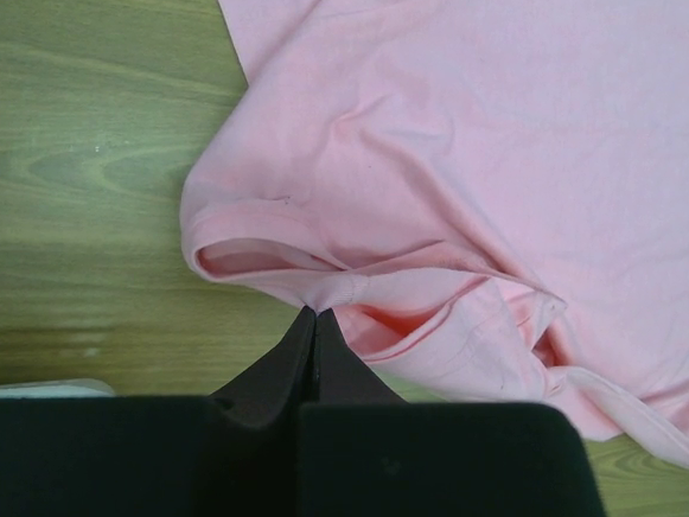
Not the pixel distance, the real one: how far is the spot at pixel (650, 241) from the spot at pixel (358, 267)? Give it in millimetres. 239 millimetres
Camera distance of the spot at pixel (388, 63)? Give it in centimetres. 27.7 centimetres
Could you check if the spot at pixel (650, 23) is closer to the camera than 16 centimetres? No
